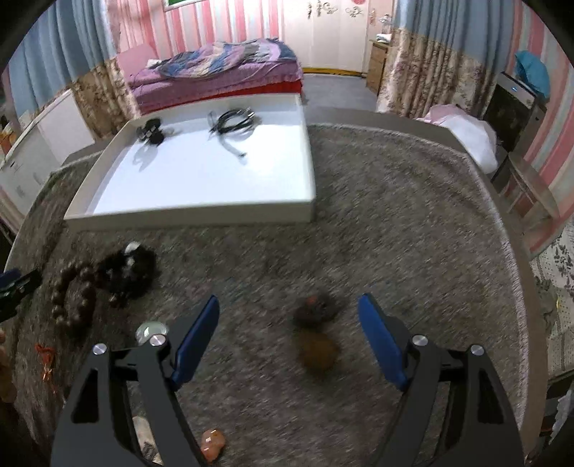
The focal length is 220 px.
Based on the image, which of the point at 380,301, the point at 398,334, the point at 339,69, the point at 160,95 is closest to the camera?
the point at 398,334

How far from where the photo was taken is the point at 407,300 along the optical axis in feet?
0.559

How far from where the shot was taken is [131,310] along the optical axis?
164mm

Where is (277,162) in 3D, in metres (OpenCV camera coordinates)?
(-0.013, -0.091, 0.263)

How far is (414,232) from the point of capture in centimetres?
20.9

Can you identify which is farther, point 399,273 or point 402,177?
point 402,177

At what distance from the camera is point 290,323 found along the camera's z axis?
0.165m

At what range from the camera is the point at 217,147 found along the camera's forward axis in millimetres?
284

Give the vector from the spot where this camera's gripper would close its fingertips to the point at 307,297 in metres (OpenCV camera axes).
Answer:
(0.016, 0.014, 0.047)

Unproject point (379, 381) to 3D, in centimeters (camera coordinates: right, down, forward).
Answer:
(7.3, 11.4, 13.5)

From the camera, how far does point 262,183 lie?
24.3cm

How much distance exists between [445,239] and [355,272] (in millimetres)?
123

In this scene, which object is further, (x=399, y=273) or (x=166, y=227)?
(x=166, y=227)

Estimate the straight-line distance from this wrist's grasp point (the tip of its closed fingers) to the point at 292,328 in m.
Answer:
0.049

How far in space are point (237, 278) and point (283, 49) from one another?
250.8 centimetres

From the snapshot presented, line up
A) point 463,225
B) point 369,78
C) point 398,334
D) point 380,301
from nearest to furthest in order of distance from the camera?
point 398,334 → point 380,301 → point 463,225 → point 369,78

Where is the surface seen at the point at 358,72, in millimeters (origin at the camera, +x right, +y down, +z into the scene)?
(1137, -2590, 2665)

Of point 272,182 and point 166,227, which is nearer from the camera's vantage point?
point 166,227

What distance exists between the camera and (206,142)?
11.51 inches

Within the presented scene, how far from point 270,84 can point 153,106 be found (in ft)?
3.930

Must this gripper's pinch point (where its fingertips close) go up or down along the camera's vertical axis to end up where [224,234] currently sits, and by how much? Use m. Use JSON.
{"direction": "up", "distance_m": 0.038}

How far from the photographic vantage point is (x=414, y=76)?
995mm

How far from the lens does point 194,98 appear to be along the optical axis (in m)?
1.677

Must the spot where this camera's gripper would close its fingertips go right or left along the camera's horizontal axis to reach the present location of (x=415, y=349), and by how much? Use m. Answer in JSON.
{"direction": "right", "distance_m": 0.047}

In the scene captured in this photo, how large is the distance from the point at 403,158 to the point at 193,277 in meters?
0.309

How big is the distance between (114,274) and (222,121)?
27.9cm

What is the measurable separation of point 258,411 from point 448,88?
6.189 feet
